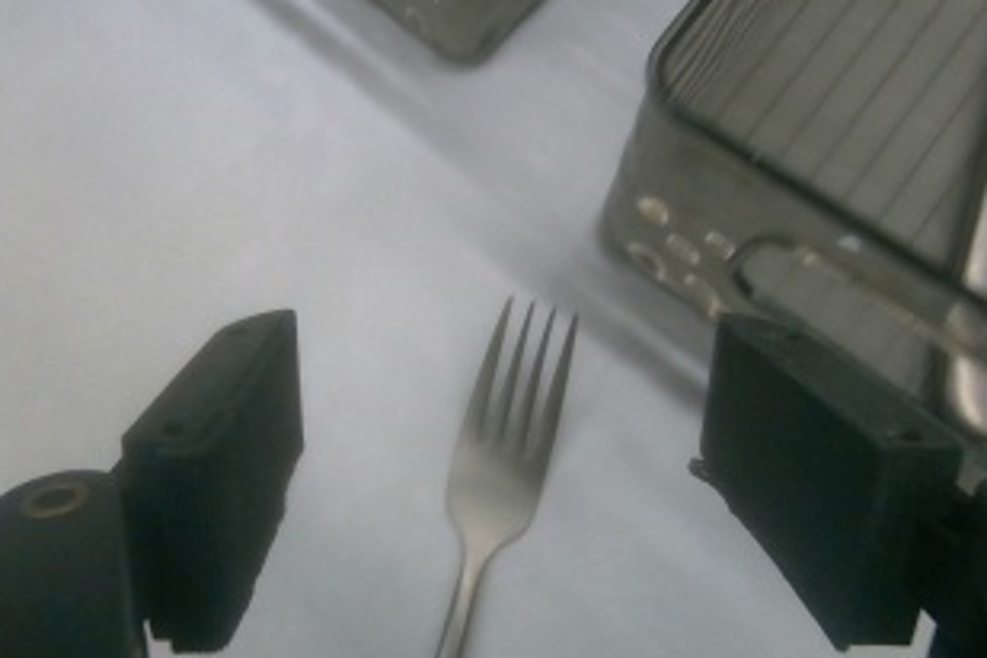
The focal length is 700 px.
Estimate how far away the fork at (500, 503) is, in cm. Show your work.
Real size ≈ 2.2 cm
Endpoints: (448, 490), (532, 511)
Size in the image = √((532 − 448)² + (511 − 490)²) = 87 px
Depth = focal length × real size / size in the image = 700 × 2.2 / 87 = 17.7 cm
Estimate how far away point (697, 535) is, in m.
0.174
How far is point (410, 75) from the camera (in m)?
0.208
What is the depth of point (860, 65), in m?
0.199
